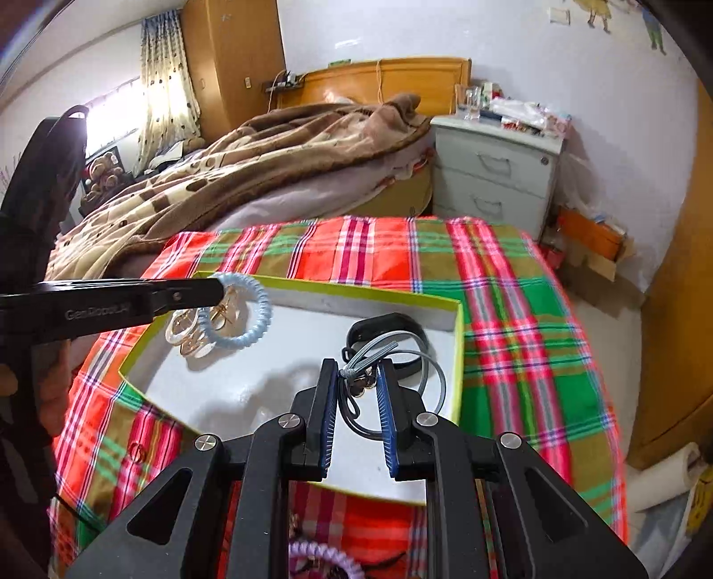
Query: If you stretched a string from pixel x=415, y=82 straight to pixel x=291, y=459, how long would it be?
(A) 139.6 centimeters
(B) 81.3 centimeters
Result: (A) 139.6 centimeters
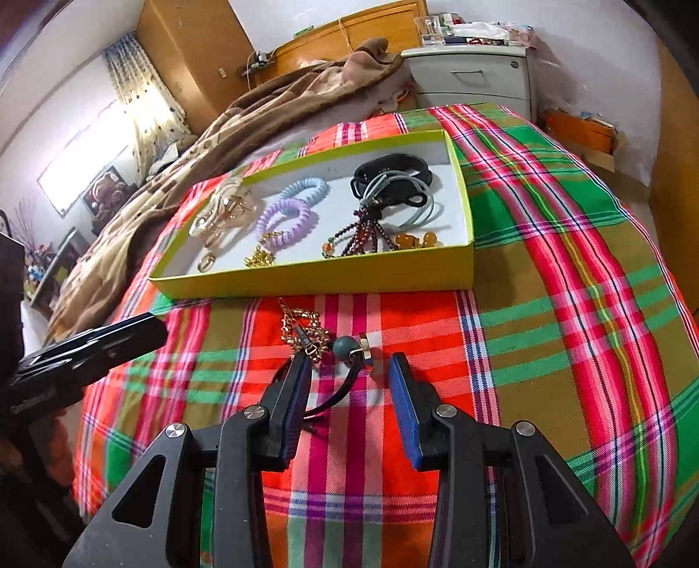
Query: If you stretched a string from pixel x=515, y=363 straight to pixel x=403, y=237, how long would it be?
(A) 4.2 centimeters
(B) 2.7 centimeters
(C) 6.4 centimeters
(D) 9.8 centimeters
Result: (D) 9.8 centimeters
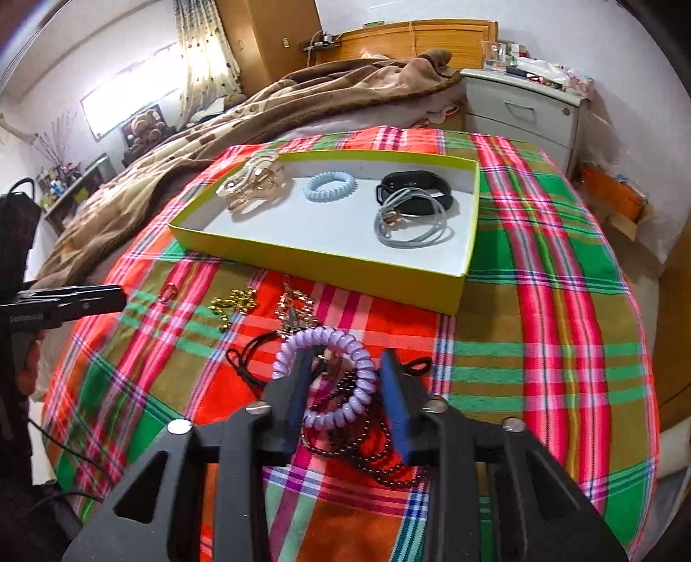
Query: If you stretched a string from pixel x=177, y=253 straight to pixel x=258, y=413, how long would it be?
(A) 24.9 centimeters
(B) 36.7 centimeters
Result: (A) 24.9 centimeters
